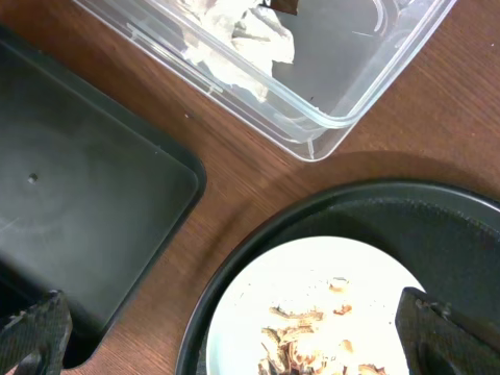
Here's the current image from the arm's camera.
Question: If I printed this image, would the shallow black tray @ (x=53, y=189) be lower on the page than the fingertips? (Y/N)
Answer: N.

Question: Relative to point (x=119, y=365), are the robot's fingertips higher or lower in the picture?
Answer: In the picture, the robot's fingertips appear higher than point (x=119, y=365).

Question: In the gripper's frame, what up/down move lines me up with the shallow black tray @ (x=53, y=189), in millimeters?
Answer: The gripper's vertical error to the shallow black tray @ (x=53, y=189), expressed in its own frame, is 55mm down.

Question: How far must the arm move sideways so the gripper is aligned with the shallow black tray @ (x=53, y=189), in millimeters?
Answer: Roughly 157mm to the left for the shallow black tray @ (x=53, y=189).

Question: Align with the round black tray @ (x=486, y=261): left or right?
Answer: Easy: right.

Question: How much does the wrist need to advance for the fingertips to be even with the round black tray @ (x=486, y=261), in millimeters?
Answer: That'd be 161mm.

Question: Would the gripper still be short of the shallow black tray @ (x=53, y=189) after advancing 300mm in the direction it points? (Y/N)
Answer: N

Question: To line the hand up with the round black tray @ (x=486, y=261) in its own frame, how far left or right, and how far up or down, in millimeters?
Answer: In gripper coordinates, pointing the fingers straight at the round black tray @ (x=486, y=261) calls for a shift of 216mm to the right and 111mm down.

